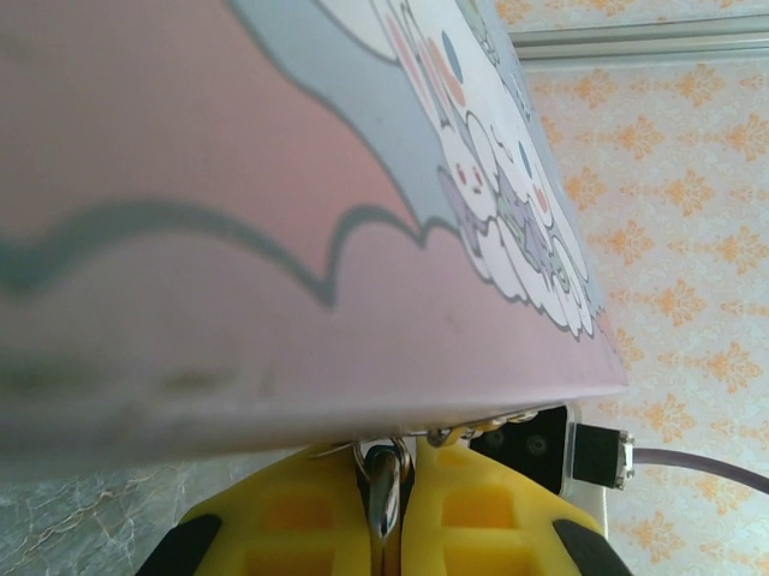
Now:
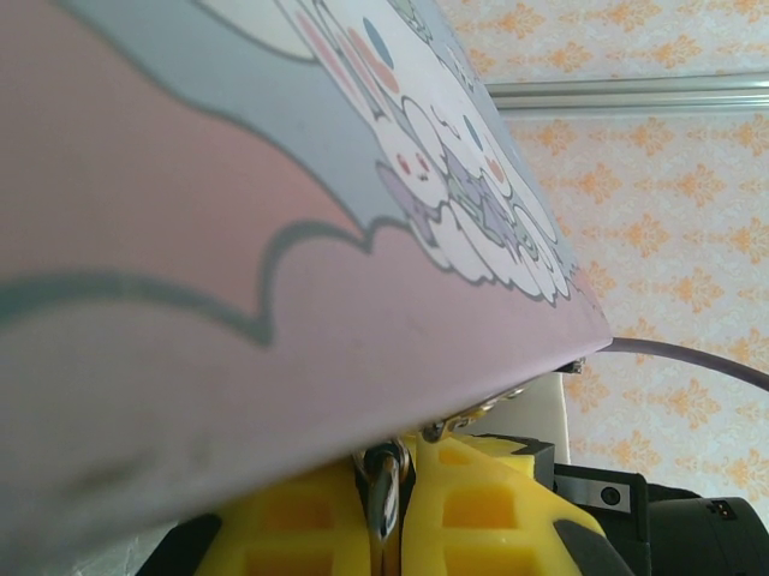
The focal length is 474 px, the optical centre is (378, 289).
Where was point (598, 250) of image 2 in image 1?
[637, 208]
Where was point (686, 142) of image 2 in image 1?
[739, 90]
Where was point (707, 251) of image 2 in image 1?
[755, 208]
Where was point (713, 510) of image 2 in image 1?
out of view
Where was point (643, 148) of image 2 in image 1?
[690, 98]
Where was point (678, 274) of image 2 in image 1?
[722, 233]
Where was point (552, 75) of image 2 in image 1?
[592, 19]
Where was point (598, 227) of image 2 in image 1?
[638, 184]
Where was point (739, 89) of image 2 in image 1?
out of view
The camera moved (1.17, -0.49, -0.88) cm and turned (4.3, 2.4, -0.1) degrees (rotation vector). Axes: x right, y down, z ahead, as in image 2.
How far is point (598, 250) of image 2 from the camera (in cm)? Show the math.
Same point in image 1: (637, 208)
Lens distortion: small
Corrected for the turn = (637, 208) rotated by (-4.3, -2.4, 0.1) degrees = (610, 246)
Disparity in x = 610 - 598 = 12 px
Pixels from centre = 610 - 378 = 232 px
Depth = (focal length * move right - pixels from centre * move ahead) / disparity = (474 * 1.17 - 232 * (-0.88)) / 12 = (554.58 - (-204.16)) / 12 = 758.74 / 12 = 63.2 cm
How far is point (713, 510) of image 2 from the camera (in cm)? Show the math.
Same point in image 1: out of view, so can't triangulate
Depth: about 20.1 cm
